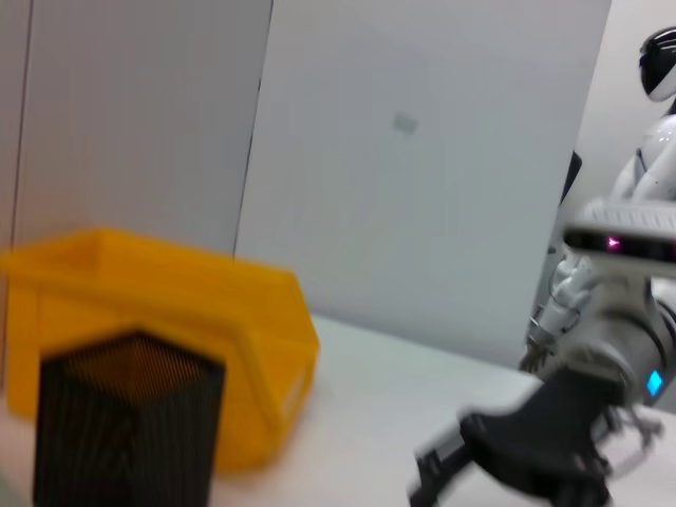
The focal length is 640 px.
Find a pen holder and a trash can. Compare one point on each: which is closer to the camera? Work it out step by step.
Pen holder: at (128, 424), depth ~ 31.5 cm
Trash can: at (170, 306), depth ~ 42.9 cm
Depths: 31.5 < 42.9
Closer: pen holder
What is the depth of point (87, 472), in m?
0.333
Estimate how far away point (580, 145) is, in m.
2.426
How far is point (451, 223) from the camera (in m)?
0.816
